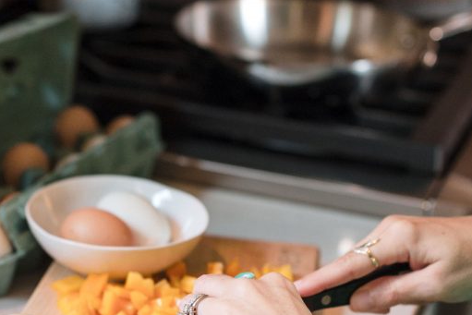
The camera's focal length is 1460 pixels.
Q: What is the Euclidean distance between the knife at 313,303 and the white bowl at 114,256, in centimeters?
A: roughly 17 cm
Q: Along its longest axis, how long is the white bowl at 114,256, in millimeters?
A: roughly 144 mm
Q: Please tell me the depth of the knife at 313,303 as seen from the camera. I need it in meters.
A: roughly 1.03 m
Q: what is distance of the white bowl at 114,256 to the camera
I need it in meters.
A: roughly 1.11 m
